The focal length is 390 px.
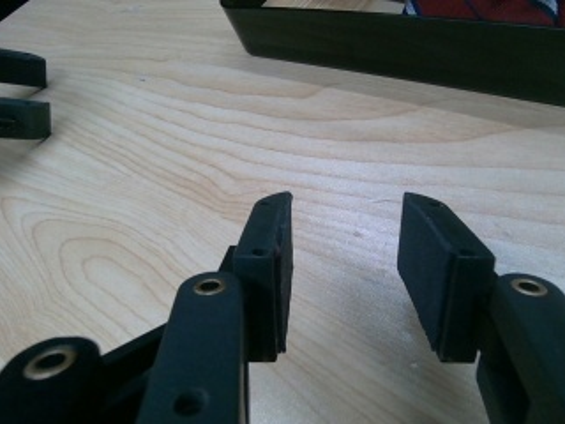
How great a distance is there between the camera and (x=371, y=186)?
5.60 inches

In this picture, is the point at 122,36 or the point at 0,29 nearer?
the point at 122,36

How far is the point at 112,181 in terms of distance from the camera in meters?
0.204

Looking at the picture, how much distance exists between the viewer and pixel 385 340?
0.361 ft

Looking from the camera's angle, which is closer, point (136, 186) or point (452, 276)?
point (452, 276)

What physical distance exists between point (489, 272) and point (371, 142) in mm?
95

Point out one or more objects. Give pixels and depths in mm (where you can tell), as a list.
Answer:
- tray (436, 53): 147 mm
- red cloth (489, 7)

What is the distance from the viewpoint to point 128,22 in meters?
0.330

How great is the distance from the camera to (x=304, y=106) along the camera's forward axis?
18.2cm

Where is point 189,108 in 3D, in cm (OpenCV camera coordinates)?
(-5.1, -5.7, 21.8)

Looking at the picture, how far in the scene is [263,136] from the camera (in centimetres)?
18.1

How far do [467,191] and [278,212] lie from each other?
0.240 ft

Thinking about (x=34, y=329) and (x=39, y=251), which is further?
(x=39, y=251)

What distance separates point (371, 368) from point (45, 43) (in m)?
0.406

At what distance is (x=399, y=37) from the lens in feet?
0.497

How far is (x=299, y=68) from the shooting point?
0.202 m

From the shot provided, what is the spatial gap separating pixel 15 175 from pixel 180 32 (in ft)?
0.468

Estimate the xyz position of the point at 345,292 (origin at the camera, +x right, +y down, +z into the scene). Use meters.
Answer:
(0.021, 0.026, 0.123)
